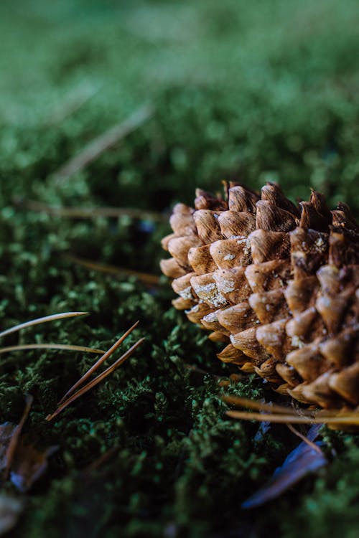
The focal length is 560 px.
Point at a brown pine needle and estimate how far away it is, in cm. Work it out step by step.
Position in the image: (91, 211)
Endpoints: (14, 201), (167, 217)
Span in pixels = √((167 − 14)² + (217 − 201)²) = 154 px
Physical span ≈ 4.1 cm
Depth = focal length × physical span / span in pixels = 560 × 4.1 / 154 = 14.9 cm
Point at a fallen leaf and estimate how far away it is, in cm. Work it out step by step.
Position in the image: (290, 470)
Endpoints: (244, 508), (319, 428)
Span in pixels = √((319 − 244)² + (508 − 428)²) = 110 px
Physical span ≈ 1.8 cm
Depth = focal length × physical span / span in pixels = 560 × 1.8 / 110 = 9.2 cm
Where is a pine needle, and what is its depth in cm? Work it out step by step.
Position in the image: (98, 377)
Endpoints: (47, 420), (143, 338)
Span in pixels = √((143 − 47)² + (420 − 338)²) = 126 px
Physical span ≈ 2.4 cm
Depth = focal length × physical span / span in pixels = 560 × 2.4 / 126 = 10.7 cm
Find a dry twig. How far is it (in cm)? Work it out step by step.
Position in the image: (103, 143)
Endpoints: (54, 179), (152, 107)
Span in pixels = √((152 − 54)² + (179 − 107)²) = 122 px
Physical span ≈ 3.7 cm
Depth = focal length × physical span / span in pixels = 560 × 3.7 / 122 = 17.0 cm
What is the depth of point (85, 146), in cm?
17.0
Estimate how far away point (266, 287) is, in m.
0.098
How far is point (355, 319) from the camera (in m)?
0.091
